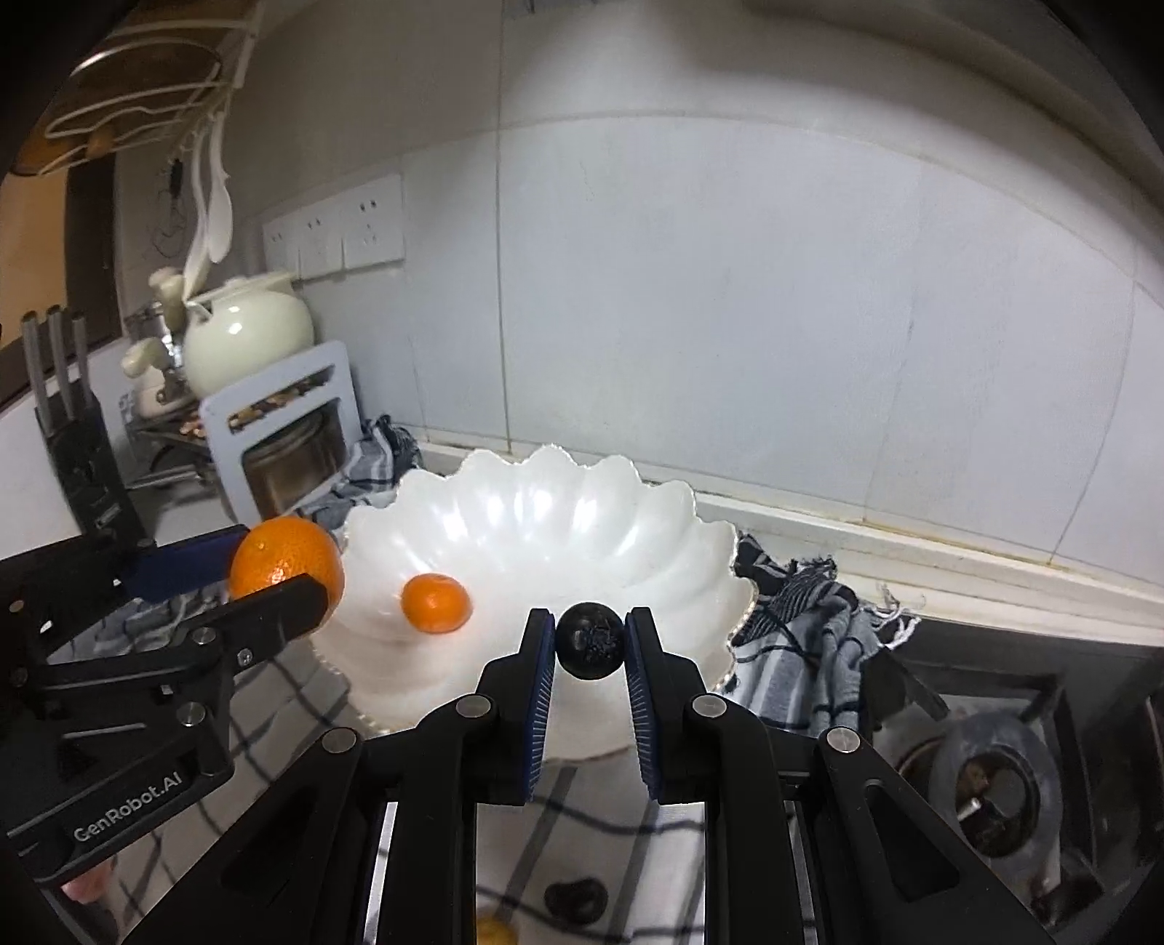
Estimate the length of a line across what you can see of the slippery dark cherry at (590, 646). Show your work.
Actual size ≈ 2.1 cm
Edges: (590, 602), (590, 680)
Size in the image = 680 − 602 = 78 px
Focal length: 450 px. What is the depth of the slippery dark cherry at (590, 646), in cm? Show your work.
Depth = focal length × actual size ÷ size in the image = 450 × 2.1 ÷ 78 = 12.1 cm
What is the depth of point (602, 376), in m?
0.36
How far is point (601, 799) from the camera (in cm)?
20.2
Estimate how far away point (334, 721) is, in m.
0.23
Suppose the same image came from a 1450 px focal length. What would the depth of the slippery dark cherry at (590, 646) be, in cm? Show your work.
Depth = focal length × actual size ÷ size in the image = 1450 × 2.1 ÷ 78 = 39.0 cm
